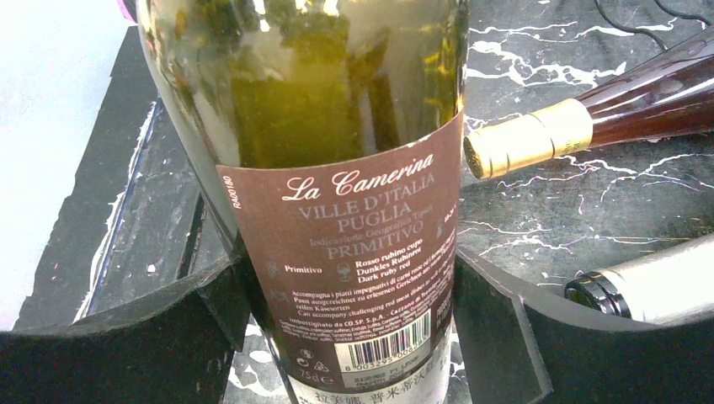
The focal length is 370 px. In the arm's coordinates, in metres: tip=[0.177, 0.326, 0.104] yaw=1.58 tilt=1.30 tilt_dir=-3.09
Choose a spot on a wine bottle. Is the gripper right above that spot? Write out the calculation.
Wine bottle: at (652, 289)
Spot straight below the gripper: (353, 252)
Offset right in the image ~ 0.120 m
Offset up in the image ~ -0.017 m
Image right, in the arm's axes = (cos(yaw), sin(yaw)) = (cos(1.58), sin(1.58)) = (-0.009, 1.000)
Image up, in the arm's axes = (-sin(yaw), cos(yaw)) = (-1.000, -0.009)
Move = offset right * image right + offset up * image up = 0.120 * (-0.009, 1.000) + (-0.017) * (-1.000, -0.009) = (0.016, 0.120) m
Goal = tip + move = (0.177, 0.326) + (0.016, 0.120) = (0.193, 0.446) m
Distance to move = sqrt(0.016**2 + 0.120**2) = 0.121 m
Lined up (within 0.02 m)? 0.121 >= 0.02, so no
